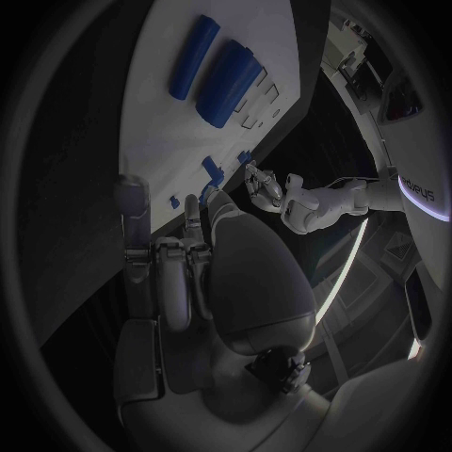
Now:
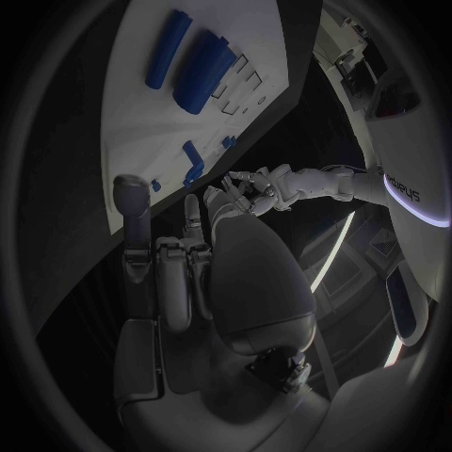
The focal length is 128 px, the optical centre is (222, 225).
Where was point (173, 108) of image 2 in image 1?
[194, 123]
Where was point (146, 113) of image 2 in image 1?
[167, 126]
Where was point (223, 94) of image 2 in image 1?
[243, 108]
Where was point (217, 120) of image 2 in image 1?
[234, 134]
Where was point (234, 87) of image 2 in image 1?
[253, 100]
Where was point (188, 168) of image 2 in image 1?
[205, 183]
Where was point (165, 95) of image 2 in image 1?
[186, 108]
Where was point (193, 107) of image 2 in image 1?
[217, 121]
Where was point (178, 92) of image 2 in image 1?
[202, 105]
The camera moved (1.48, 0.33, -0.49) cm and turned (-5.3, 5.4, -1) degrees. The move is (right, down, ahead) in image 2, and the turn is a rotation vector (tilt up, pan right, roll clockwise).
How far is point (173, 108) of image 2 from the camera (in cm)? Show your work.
In image 1: (194, 123)
Lens distortion: too large to triangulate
Depth ≈ 11.5 cm
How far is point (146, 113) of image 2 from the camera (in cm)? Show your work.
In image 1: (167, 126)
Lens distortion: too large to triangulate
Depth ≈ 9.3 cm
